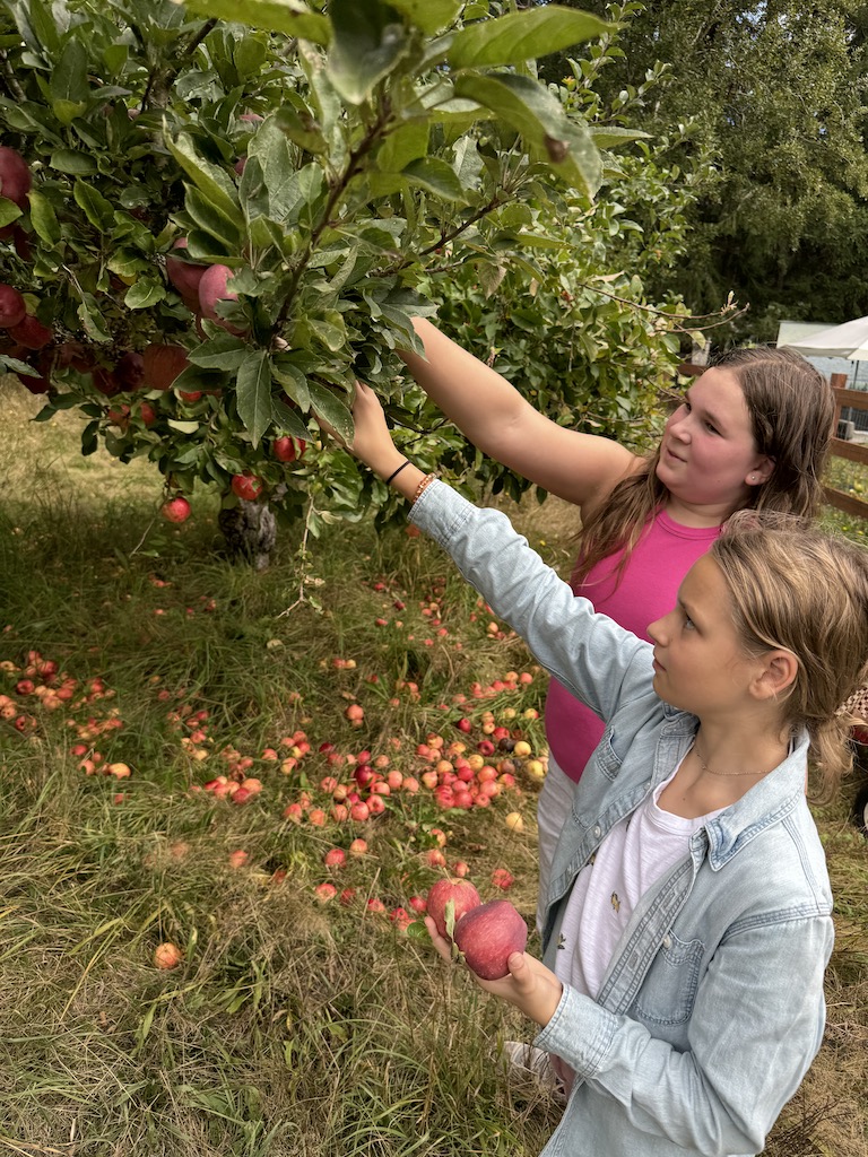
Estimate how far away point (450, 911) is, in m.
1.400
